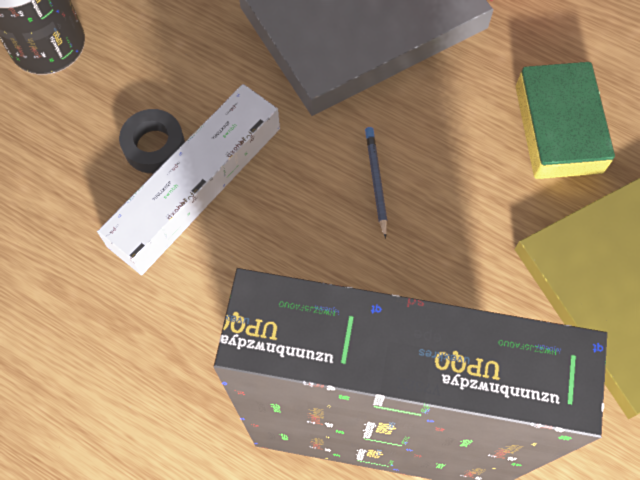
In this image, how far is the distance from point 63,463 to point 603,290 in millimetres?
463

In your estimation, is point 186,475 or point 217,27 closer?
point 186,475

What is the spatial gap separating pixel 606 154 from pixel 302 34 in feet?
0.972

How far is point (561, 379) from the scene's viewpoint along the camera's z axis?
1.329 ft

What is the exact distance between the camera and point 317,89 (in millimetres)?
756

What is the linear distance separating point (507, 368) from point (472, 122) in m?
0.412

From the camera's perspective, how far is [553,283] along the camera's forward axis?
696mm

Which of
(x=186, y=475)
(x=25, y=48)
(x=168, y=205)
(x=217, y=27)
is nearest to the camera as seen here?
(x=186, y=475)

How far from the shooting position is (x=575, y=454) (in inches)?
26.19

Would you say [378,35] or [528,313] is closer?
[528,313]

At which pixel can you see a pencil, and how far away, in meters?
[376, 179], 0.748 meters

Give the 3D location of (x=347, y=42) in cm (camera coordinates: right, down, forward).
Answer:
(2.6, -18.4, 77.5)

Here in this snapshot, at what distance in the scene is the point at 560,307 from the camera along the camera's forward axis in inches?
27.38

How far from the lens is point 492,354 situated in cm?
41.0

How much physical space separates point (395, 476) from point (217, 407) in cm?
15.4

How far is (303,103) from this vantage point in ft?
2.572

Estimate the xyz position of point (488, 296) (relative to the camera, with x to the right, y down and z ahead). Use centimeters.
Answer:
(14.5, 4.9, 71.4)

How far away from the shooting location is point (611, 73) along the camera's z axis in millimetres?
797
